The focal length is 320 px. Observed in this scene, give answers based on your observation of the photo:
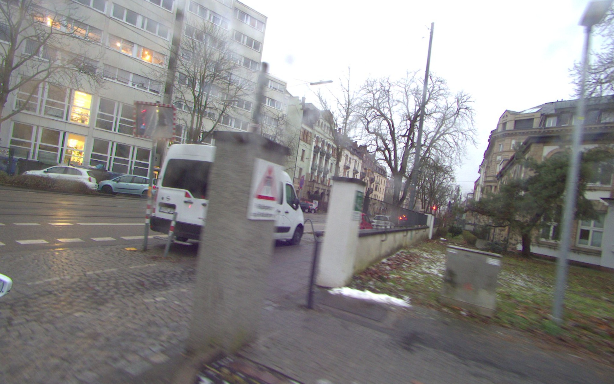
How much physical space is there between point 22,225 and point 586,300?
13564 millimetres

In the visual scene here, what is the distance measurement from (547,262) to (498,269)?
1490 cm

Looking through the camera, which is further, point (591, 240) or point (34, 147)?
point (34, 147)

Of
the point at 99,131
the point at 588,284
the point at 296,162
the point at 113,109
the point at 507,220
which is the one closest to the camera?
the point at 588,284

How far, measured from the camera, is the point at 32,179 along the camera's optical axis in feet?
56.0

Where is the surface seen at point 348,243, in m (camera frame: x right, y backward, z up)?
(0.70, -5.42, -0.71)

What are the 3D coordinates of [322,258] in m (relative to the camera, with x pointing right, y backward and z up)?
(0.40, -8.99, -1.58)

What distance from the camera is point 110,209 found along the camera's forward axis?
1328 centimetres

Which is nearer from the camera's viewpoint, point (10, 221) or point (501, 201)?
point (10, 221)

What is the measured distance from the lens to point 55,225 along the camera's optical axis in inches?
325

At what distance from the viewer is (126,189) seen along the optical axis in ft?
73.4

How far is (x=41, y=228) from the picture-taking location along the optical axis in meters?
7.63

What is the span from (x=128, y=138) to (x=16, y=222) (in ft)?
85.2

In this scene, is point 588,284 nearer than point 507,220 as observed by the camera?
Yes

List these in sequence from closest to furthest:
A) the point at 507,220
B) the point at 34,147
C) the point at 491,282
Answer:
the point at 491,282 → the point at 507,220 → the point at 34,147

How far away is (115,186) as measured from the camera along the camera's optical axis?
72.8ft

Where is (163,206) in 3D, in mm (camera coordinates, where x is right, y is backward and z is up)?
(-3364, -7320, -124)

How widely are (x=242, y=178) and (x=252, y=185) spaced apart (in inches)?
4.4

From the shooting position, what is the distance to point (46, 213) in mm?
9717

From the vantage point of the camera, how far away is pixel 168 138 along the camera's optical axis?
6569 mm

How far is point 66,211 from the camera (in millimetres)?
11079

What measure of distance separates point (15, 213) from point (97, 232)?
2962mm

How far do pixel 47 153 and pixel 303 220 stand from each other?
1100 inches
